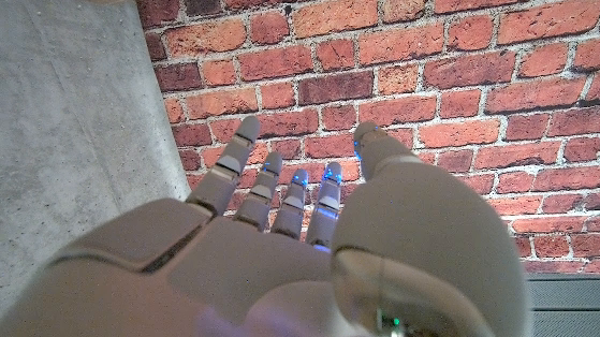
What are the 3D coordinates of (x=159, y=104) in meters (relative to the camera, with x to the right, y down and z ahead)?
(-0.391, -0.163, 0.680)

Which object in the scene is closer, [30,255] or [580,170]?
[30,255]

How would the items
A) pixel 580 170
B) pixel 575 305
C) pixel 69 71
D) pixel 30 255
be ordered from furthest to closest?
pixel 575 305
pixel 580 170
pixel 69 71
pixel 30 255

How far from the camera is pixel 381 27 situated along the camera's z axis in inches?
20.38

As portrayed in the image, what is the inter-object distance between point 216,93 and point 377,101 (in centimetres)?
39.9

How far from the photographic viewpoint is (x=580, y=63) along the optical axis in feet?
1.625

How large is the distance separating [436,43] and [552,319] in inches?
65.92

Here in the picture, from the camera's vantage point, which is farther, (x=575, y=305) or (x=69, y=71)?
(x=575, y=305)

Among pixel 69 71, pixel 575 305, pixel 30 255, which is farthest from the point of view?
pixel 575 305

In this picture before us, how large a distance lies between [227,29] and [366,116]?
1.229ft

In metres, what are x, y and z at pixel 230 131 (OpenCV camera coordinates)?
(-0.185, -0.090, 0.644)

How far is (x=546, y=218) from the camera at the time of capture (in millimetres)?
636

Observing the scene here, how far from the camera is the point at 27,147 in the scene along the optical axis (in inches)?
16.14

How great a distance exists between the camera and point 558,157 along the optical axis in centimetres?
57.1

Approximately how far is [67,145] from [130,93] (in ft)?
0.676

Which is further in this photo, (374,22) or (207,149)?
(207,149)

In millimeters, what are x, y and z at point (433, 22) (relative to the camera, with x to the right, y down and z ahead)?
(277, -281, 502)

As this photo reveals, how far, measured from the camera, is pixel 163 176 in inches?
27.94

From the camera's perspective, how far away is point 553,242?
25.80 inches

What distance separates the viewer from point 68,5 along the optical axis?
1.621 feet

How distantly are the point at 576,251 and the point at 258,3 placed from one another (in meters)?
1.033

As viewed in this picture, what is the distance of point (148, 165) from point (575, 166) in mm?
1096

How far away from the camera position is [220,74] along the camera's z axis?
0.597m
